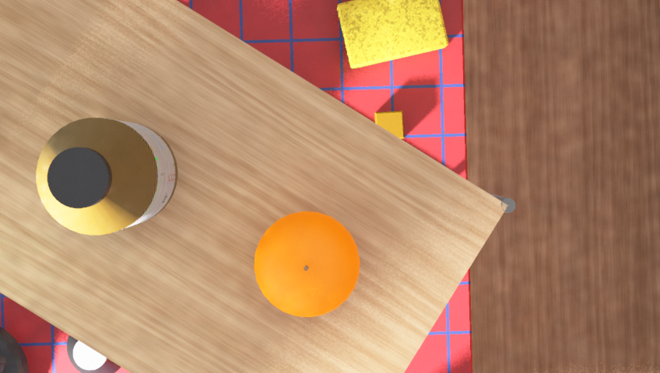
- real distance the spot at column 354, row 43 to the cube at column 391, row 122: 0.3 ft.
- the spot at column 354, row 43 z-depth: 5.0 ft.
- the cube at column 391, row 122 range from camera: 5.1 ft.
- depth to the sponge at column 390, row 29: 5.0 ft.
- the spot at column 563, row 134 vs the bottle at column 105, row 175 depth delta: 5.2 ft.
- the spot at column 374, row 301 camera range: 3.2 ft.
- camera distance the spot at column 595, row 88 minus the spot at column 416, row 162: 4.6 ft.
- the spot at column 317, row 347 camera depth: 3.2 ft.
